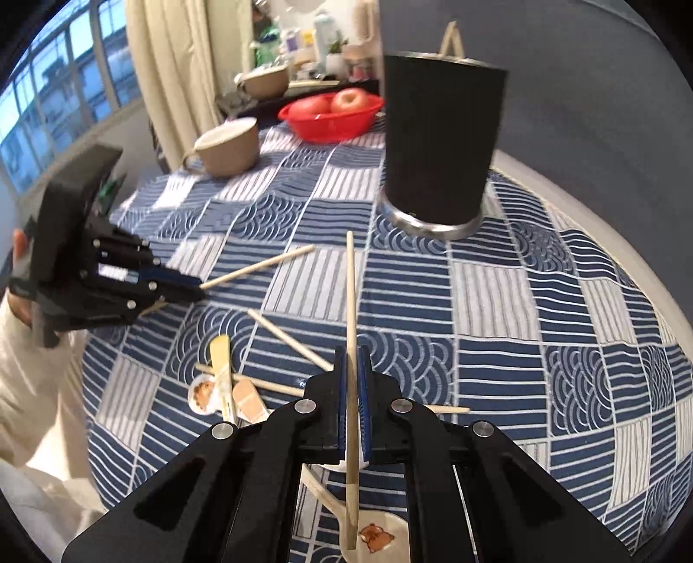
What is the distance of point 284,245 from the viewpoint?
248 millimetres

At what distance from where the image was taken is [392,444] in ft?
0.211

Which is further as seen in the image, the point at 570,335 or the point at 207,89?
the point at 207,89

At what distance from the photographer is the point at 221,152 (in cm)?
30.9

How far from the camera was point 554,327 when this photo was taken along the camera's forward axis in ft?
0.554

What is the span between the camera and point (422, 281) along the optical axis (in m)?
0.210

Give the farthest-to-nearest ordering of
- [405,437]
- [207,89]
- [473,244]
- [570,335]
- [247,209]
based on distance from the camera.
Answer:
[207,89] → [247,209] → [473,244] → [570,335] → [405,437]

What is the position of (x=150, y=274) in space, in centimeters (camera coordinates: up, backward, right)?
(1.2, -17.6, -16.1)

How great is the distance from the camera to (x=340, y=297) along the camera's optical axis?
0.677 ft

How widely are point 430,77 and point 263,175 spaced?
271 millimetres

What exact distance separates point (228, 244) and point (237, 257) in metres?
0.025

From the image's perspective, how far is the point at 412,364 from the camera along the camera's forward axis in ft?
0.553

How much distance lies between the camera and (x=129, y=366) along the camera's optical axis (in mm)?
177

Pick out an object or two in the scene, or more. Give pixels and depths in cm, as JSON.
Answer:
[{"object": "printed ceramic spoons", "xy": [220, 384], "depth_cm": 16.4}]

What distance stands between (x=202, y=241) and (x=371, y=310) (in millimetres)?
206

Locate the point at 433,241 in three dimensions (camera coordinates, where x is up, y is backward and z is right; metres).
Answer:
(0.044, -0.237, 0.081)

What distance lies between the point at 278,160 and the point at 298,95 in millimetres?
232

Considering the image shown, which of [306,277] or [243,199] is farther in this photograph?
[243,199]
